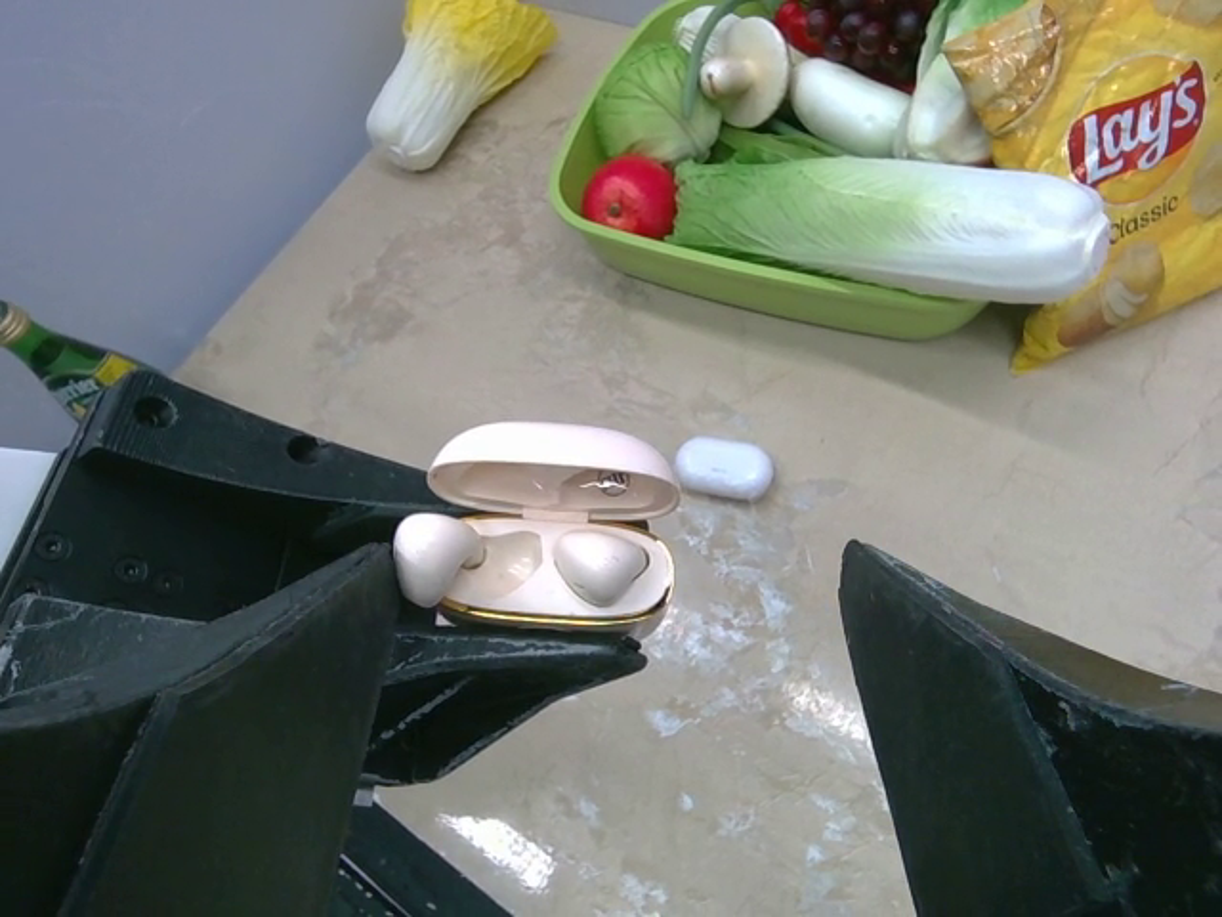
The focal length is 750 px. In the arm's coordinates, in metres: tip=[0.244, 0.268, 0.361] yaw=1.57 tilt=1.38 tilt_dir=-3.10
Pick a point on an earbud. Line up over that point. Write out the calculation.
Earbud: at (600, 564)
Where the gripper would land: (623, 567)
Gap right in the picture ~ -0.005 m
Gap up in the picture ~ 0.001 m
Picture right, in the arm's axes = (cos(yaw), sin(yaw)) = (cos(1.57), sin(1.57)) = (0.001, 1.000)
Picture up, in the arm's axes = (-sin(yaw), cos(yaw)) = (-1.000, 0.001)
Move = gap right * picture right + gap up * picture up = -0.005 * (0.001, 1.000) + 0.001 * (-1.000, 0.001) = (-0.001, -0.005) m
Goal = tip + move = (0.244, 0.268) + (-0.001, -0.005) = (0.243, 0.263) m
Length of the move = sqrt((-0.001)**2 + (-0.005)**2) = 0.005 m
Lined up before the move (within 0.02 m)? 0.005 < 0.02, so yes
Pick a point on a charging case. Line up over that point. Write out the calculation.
Charging case: at (541, 482)
Where the gripper would land: (623, 567)
Gap right in the picture ~ -0.016 m
Gap up in the picture ~ 0.017 m
Picture right, in the arm's axes = (cos(yaw), sin(yaw)) = (cos(1.57), sin(1.57)) = (0.001, 1.000)
Picture up, in the arm's axes = (-sin(yaw), cos(yaw)) = (-1.000, 0.001)
Move = gap right * picture right + gap up * picture up = -0.016 * (0.001, 1.000) + 0.017 * (-1.000, 0.001) = (-0.017, -0.016) m
Goal = tip + move = (0.244, 0.268) + (-0.017, -0.016) = (0.227, 0.252) m
Length of the move = sqrt((-0.017)**2 + (-0.016)**2) = 0.023 m
Lined up before the move (within 0.02 m)? 0.023 >= 0.02, so no
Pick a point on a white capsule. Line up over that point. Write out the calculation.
White capsule: at (732, 469)
Where the gripper would land: (623, 567)
Gap right in the picture ~ 0.007 m
Gap up in the picture ~ 0.186 m
Picture right, in the arm's axes = (cos(yaw), sin(yaw)) = (cos(1.57), sin(1.57)) = (0.001, 1.000)
Picture up, in the arm's axes = (-sin(yaw), cos(yaw)) = (-1.000, 0.001)
Move = gap right * picture right + gap up * picture up = 0.007 * (0.001, 1.000) + 0.186 * (-1.000, 0.001) = (-0.186, 0.007) m
Goal = tip + move = (0.244, 0.268) + (-0.186, 0.007) = (0.058, 0.275) m
Length of the move = sqrt((-0.186)**2 + 0.007**2) = 0.186 m
Lined up before the move (within 0.02 m)? 0.186 >= 0.02, so no
